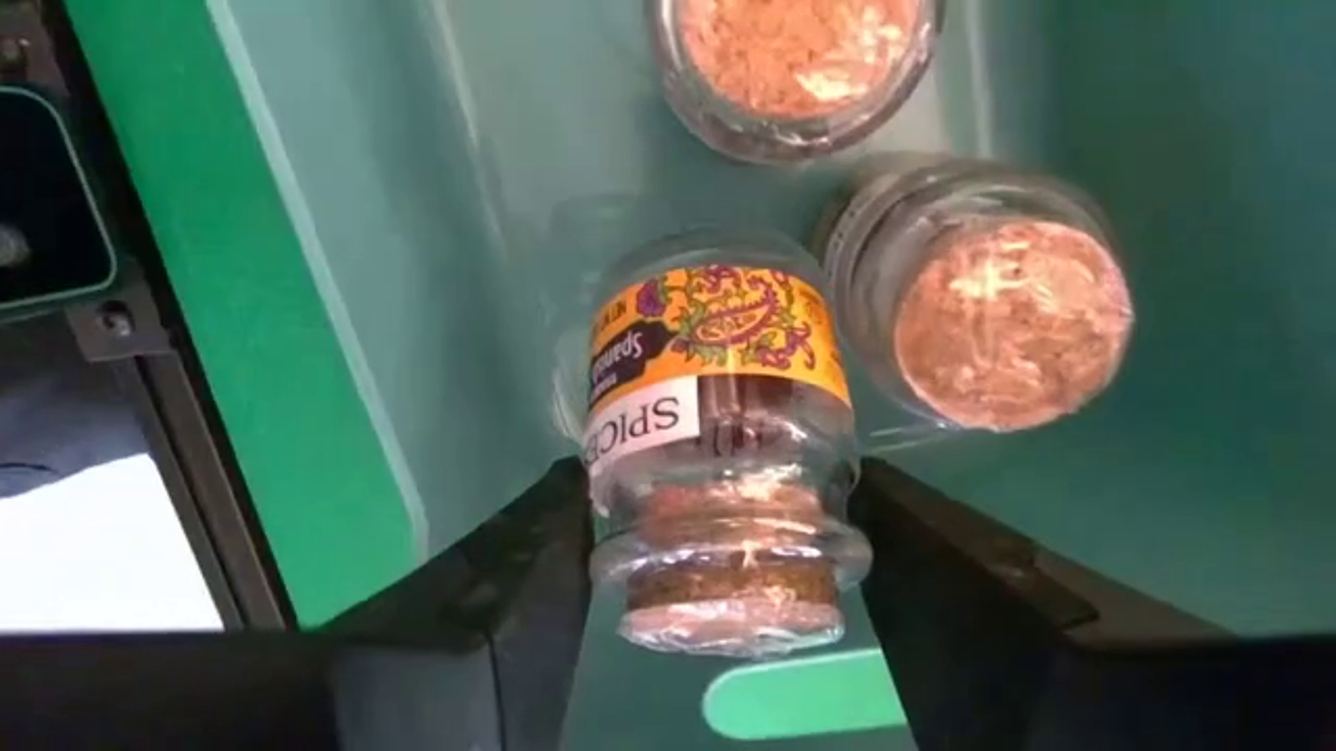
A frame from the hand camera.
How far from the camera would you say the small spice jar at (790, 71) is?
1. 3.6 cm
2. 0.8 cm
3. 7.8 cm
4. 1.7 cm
3
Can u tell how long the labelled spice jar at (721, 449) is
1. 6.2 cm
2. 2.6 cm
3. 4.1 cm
1
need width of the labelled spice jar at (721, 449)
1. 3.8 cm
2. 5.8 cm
1
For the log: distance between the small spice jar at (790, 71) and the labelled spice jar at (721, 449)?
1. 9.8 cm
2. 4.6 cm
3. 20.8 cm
2
